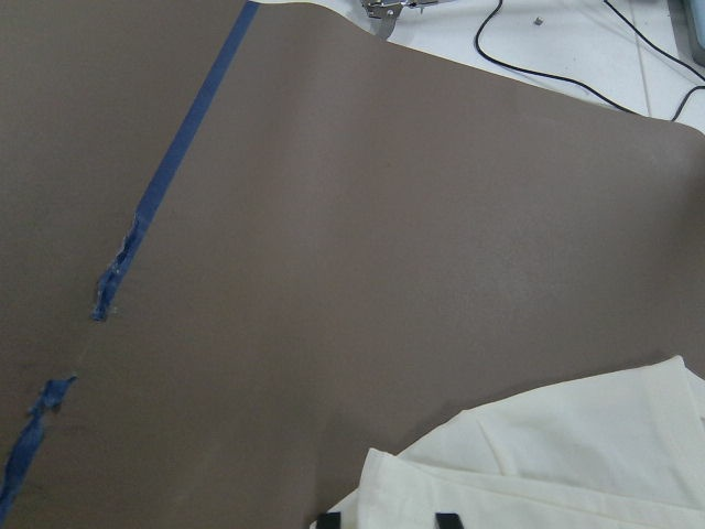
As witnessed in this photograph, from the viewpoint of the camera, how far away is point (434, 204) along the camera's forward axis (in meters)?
0.310

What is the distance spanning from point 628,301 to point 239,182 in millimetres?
237

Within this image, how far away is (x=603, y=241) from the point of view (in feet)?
1.055

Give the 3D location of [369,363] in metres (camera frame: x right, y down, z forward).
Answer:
(0.008, 0.047, 0.252)

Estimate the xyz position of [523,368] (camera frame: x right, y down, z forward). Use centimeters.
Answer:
(8.9, 5.3, 26.7)

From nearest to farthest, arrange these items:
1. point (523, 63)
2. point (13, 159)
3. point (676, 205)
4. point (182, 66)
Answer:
point (13, 159), point (182, 66), point (676, 205), point (523, 63)

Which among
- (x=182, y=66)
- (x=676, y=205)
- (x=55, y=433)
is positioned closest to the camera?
(x=55, y=433)

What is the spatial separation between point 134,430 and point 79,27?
0.261 meters

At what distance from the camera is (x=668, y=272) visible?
0.319 m

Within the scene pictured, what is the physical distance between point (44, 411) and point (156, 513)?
0.210 ft

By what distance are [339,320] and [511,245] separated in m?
0.118

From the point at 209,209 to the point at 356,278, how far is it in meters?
0.087

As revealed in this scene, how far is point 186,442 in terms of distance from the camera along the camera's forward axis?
0.716ft

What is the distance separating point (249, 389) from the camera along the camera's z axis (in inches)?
9.23

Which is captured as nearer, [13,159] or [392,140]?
[13,159]

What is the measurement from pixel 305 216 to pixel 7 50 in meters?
0.209

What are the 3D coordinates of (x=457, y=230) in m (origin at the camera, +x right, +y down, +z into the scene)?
(0.062, -0.022, 0.303)

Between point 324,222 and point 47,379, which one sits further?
point 324,222

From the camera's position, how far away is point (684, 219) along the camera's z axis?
34.6cm

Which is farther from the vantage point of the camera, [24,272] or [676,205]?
[676,205]

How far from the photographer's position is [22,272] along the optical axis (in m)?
0.240

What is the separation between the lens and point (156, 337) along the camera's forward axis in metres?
0.238

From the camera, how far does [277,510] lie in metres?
0.212
